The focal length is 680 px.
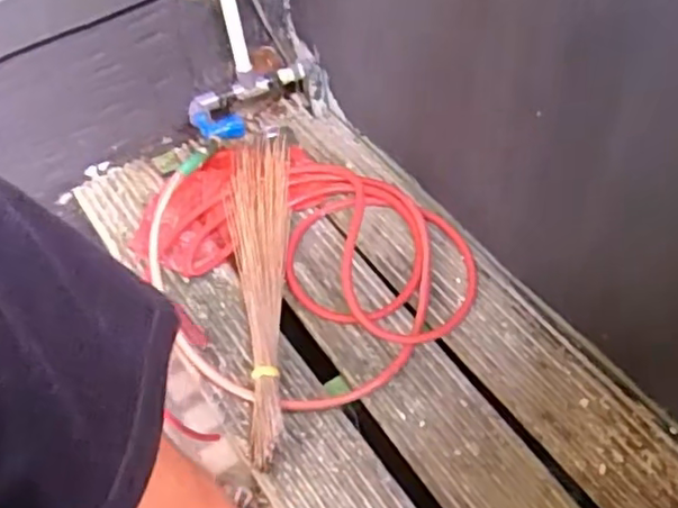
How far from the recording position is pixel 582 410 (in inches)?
36.08

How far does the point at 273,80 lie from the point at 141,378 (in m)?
0.947

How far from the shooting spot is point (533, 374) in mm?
959

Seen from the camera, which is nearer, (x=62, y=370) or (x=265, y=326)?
(x=62, y=370)

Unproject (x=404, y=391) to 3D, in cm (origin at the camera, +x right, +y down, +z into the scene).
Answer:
(9.3, 19.7, 97.6)

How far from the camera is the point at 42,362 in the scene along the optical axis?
248 millimetres

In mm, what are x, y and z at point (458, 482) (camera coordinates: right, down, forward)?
(157, 302, 895)

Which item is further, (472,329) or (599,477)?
(472,329)

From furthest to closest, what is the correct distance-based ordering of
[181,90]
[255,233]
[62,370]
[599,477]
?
[181,90]
[255,233]
[599,477]
[62,370]

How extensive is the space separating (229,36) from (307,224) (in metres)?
0.332

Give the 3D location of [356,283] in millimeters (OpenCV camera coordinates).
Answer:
(29, 48, 1104)

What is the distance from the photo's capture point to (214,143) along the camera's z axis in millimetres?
1118

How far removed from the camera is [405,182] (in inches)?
45.91

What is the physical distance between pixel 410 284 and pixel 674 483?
1.502 feet

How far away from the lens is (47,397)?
0.249 m

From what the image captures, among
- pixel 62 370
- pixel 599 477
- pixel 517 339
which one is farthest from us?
pixel 517 339

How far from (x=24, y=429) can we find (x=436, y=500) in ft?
2.438

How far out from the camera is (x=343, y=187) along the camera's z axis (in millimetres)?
1177

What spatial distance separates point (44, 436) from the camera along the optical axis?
252mm

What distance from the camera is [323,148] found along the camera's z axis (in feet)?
4.079

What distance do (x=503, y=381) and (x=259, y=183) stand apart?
526mm

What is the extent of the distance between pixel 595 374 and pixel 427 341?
0.797 feet
